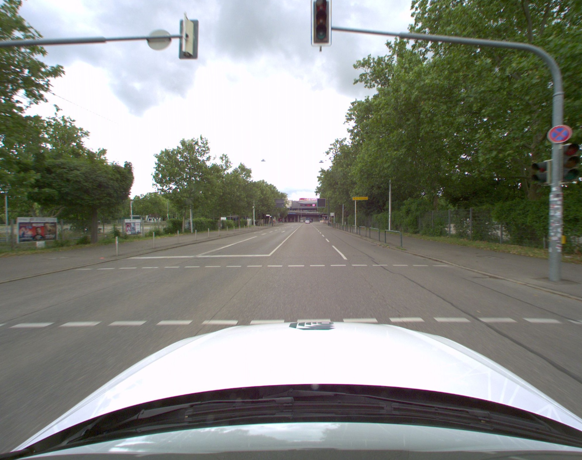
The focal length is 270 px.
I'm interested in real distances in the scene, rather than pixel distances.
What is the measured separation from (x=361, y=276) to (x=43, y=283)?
27.2 feet

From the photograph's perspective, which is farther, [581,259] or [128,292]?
[581,259]

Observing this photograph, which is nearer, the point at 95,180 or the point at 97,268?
the point at 97,268

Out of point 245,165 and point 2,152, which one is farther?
point 245,165

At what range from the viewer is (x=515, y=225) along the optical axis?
1234 centimetres

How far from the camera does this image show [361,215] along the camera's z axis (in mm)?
48258

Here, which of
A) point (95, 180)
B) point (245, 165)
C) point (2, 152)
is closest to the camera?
point (2, 152)

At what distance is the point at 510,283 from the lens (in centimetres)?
647

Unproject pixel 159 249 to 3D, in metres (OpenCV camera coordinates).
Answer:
(-7.19, 1.04, 15.51)

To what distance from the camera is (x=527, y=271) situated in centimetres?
738

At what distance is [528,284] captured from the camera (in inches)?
246

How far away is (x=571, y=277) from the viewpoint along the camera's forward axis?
21.4 ft

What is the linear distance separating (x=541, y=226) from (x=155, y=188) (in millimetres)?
29431

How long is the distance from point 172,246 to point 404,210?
20002 mm

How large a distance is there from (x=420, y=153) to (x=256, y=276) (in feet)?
38.5

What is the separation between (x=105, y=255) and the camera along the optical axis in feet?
42.6

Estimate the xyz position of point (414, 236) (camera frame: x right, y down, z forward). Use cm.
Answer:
(993, 53, 2111)

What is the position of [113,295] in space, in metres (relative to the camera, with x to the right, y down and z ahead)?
(-3.69, 1.34, 5.99)

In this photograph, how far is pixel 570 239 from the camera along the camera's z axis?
965 cm

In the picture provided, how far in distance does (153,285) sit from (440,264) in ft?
29.4

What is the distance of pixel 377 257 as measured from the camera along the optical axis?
10786 millimetres

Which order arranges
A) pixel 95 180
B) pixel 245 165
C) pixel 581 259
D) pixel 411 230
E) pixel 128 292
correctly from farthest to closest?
pixel 245 165 > pixel 411 230 > pixel 95 180 > pixel 581 259 > pixel 128 292

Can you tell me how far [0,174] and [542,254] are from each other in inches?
816
